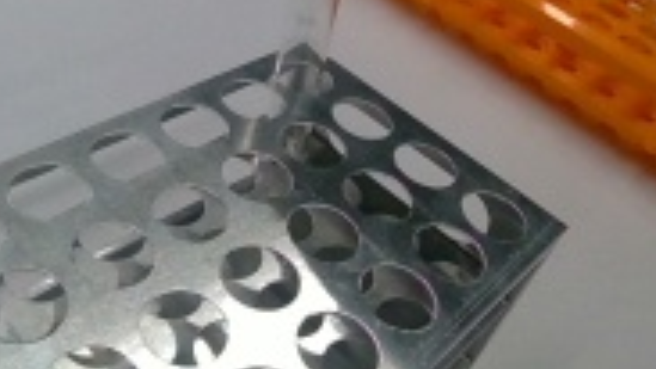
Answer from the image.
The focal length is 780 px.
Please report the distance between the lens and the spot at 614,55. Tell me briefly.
Around 37.5 centimeters.
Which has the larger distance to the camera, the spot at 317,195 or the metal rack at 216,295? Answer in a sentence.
The more distant is the spot at 317,195.
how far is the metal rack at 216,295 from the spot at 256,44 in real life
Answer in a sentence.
I'd say 22.9 centimeters.
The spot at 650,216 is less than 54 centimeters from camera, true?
yes
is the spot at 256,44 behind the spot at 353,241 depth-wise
yes
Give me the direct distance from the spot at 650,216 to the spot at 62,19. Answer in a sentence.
It's about 28.5 centimeters.
